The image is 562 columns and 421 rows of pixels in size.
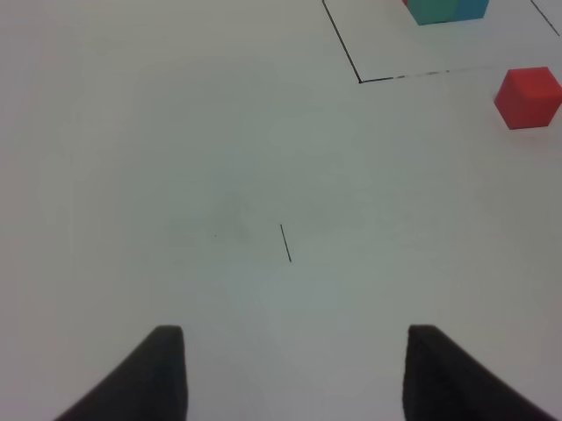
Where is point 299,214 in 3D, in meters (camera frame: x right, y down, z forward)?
(0.016, 0.005, 0.436)

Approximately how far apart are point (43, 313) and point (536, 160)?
41.9cm

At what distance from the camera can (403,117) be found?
504 mm

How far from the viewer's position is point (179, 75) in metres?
0.537

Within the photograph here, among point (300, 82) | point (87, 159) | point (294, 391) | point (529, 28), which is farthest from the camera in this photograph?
point (529, 28)

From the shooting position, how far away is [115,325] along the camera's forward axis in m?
0.376

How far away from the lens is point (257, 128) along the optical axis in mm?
494

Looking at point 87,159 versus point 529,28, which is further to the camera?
point 529,28

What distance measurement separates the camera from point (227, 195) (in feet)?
1.466

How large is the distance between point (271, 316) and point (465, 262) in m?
0.154

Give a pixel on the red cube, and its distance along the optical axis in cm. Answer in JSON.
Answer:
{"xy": [527, 97], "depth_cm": 47.6}

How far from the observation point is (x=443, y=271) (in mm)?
405

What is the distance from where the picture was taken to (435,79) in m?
0.537

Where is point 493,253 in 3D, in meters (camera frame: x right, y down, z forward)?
(0.165, 0.035, 0.415)

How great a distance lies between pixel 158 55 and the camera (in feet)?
1.824

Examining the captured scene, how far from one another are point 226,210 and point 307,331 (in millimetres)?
123

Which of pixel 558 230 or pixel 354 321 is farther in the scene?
pixel 558 230

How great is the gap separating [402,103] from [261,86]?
13.9cm
